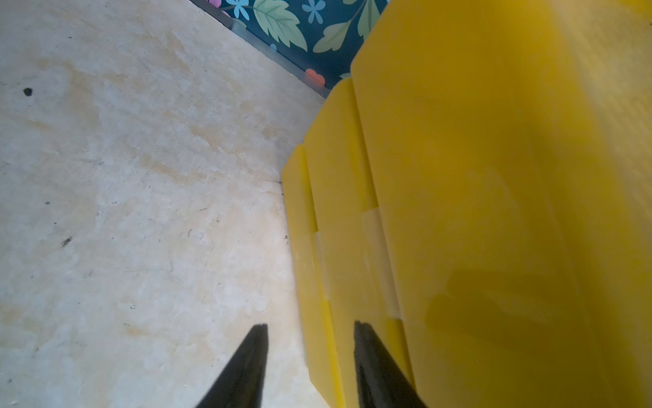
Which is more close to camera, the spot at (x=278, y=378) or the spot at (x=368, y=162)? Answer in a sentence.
Comparing the spot at (x=278, y=378) and the spot at (x=368, y=162), the smaller distance from the camera belongs to the spot at (x=368, y=162).
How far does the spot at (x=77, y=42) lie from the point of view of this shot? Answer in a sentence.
Measured from the camera, the spot at (x=77, y=42) is 20.9 centimetres away.
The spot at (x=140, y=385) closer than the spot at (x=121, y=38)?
Yes
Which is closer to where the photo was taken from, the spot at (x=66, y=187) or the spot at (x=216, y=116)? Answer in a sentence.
The nearer to the camera, of the spot at (x=66, y=187) and the spot at (x=216, y=116), is the spot at (x=66, y=187).
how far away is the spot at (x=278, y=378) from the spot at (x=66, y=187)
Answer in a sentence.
Between the spot at (x=66, y=187) and the spot at (x=278, y=378), the distance is 24.4 centimetres.
